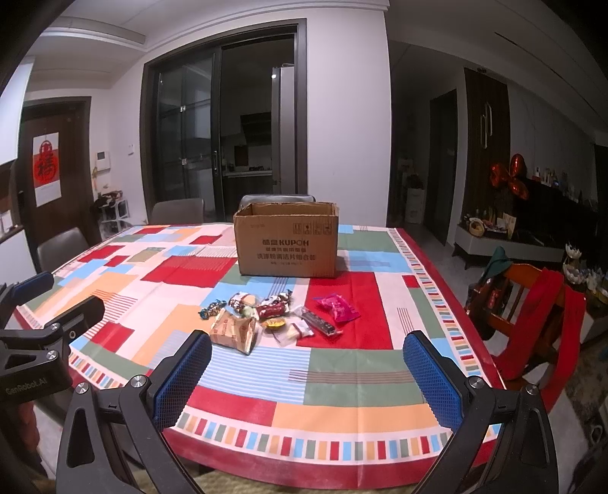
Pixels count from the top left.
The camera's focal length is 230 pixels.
[request] What's the z-distance of the spot at pixel (452, 262) from the camera?
[reply] 2.27 m.
[request] How much more depth does the spot at pixel (229, 125) have than the spot at pixel (107, 283)?
[reply] 2.85 m.
[request] What's the depth of the spot at pixel (305, 454) in this frame?
[reply] 0.19 m.
[request] For this image, determine the depth of the spot at pixel (168, 374).
[reply] 0.07 m.
[request] What distance is there between the spot at pixel (107, 283) and the spot at pixel (446, 155)?
[reply] 3.55 m.
[request] what depth is the spot at pixel (462, 289) at
[reply] 1.77 m.
[request] Please tell me the depth of the spot at pixel (446, 155) as seen from the camera.
[reply] 2.55 m.
[request] Please compute the straight-line distance between the spot at pixel (229, 125) and the spot at pixel (462, 289).
[reply] 4.06 m.
